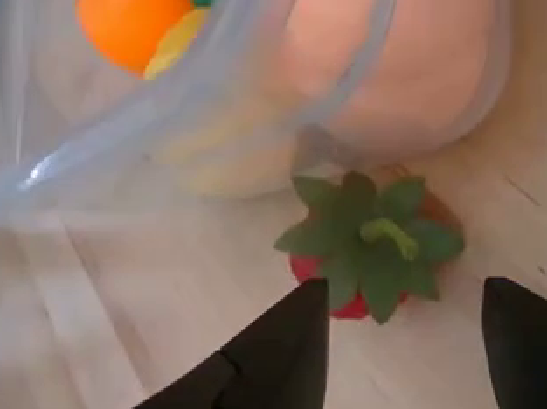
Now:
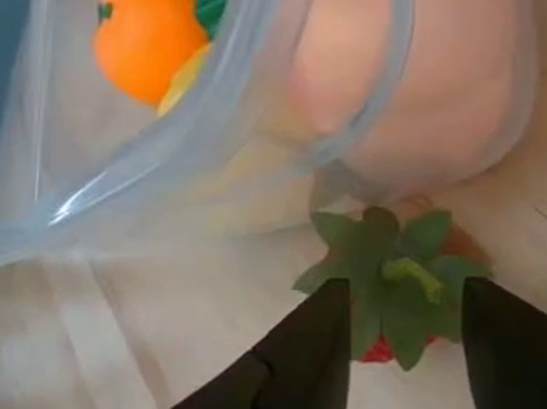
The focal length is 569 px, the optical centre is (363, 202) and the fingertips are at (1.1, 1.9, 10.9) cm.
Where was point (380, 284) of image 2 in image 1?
[357, 244]
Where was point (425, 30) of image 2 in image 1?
[407, 3]
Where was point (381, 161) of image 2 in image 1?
[360, 128]
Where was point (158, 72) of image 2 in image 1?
[143, 38]
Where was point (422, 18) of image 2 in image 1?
out of view
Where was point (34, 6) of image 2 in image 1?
out of view
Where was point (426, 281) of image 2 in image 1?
[400, 239]
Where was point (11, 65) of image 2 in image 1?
out of view
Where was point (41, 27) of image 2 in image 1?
out of view
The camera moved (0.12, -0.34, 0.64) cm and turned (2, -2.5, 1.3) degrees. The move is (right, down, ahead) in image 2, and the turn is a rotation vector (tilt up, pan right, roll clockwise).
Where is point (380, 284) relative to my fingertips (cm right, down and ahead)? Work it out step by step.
In image 1: (357, 244)
Lens distortion: small
With the camera's turn undone = (357, 244) rotated by (-2, 2.5, -1.3) degrees = (383, 264)
Disparity in y = 264 - 284 = -20 px
Pixels from centre = 264 - 202 = 62 px
Depth = (focal length × move down - pixels from centre × move ahead) / disparity = (569 × (-0.34) - 62 × 0.64) / (-20) = (-193.46 - 39.68) / (-20) = -233.14 / (-20) = 11.7 cm
Right of the camera = (x - centre x) × depth / focal length = (380 - 363) × 11.7 / 569 = 0.3 cm
Down from the camera = (y - centre y) × depth / focal length = (284 - 202) × 11.7 / 569 = 1.7 cm
Offset = (right, down, depth) - fingertips = (0.3, 1.7, 11.7) - (1.1, 1.9, 10.9) = (-0.8, -0.2, 0.8) cm
Would the fingertips close on that exact spot? maybe
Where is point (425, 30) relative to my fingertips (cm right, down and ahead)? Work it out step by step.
In image 1: (407, 3)
Lens distortion: small
With the camera's turn undone = (407, 3) rotated by (-2, 2.5, -1.3) degrees = (427, 23)
Disparity in y = 23 - 30 = -7 px, too small to triangulate
Depth by eye ≈ 9.7 cm
Right of the camera = (x - centre x) × depth / focal length = (425 - 363) × 9.7 / 569 = 1.1 cm
Down from the camera = (y - centre y) × depth / focal length = (30 - 202) × 9.7 / 569 = -2.9 cm
Offset = (right, down, depth) - fingertips = (1.1, -2.9, 9.7) - (1.1, 1.9, 10.9) = (0.0, -4.8, -1.2) cm
Would the fingertips close on that exact spot? no
